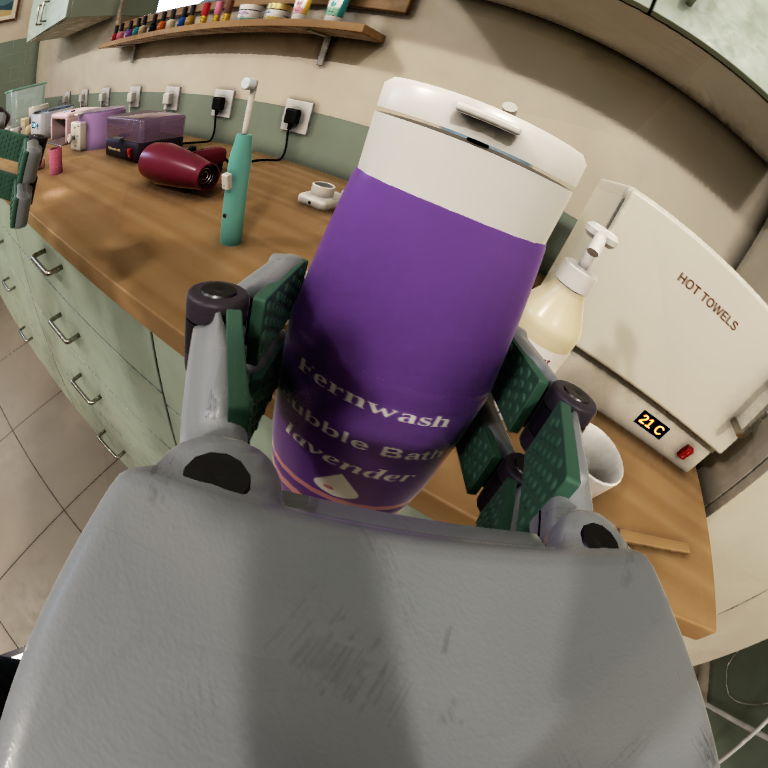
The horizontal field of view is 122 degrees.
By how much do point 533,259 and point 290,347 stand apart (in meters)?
0.08

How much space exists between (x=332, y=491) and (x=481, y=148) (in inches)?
5.38

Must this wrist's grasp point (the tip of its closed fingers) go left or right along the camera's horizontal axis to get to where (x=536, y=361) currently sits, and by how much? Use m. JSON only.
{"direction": "right", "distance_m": 0.047}

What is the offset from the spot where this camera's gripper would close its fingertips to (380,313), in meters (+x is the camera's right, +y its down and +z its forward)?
(-0.001, -0.010, -0.037)

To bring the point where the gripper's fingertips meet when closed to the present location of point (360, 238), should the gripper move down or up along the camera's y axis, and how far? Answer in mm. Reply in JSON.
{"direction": "up", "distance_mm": 28}

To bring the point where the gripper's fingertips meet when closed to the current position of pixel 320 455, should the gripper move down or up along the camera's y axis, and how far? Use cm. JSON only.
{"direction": "down", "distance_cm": 3.5}

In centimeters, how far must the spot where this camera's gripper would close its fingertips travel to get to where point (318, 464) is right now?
4.9

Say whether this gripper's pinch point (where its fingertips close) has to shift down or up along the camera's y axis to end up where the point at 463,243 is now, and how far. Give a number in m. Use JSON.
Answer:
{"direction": "up", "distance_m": 0.024}

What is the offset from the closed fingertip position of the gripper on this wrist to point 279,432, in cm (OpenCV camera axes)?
(-4.5, 2.8, 1.8)

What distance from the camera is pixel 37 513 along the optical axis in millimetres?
716

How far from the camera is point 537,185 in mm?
66

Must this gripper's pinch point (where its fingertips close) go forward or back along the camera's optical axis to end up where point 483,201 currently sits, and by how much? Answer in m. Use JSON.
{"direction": "back", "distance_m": 0.059}

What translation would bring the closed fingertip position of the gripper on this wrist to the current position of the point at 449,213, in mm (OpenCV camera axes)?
(14, -30, -55)

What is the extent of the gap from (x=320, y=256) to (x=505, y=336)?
0.06 metres

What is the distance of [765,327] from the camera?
215mm

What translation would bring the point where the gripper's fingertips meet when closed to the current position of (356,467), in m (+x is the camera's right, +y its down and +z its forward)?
(-0.011, 0.039, 0.005)

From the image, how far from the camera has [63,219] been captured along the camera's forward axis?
34.8 centimetres

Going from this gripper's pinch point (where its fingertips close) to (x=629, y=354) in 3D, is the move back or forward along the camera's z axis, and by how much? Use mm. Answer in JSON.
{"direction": "forward", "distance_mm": 185}

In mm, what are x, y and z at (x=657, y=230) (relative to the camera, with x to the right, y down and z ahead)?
(247, -139, 238)

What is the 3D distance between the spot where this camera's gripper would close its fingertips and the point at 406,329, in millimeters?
37
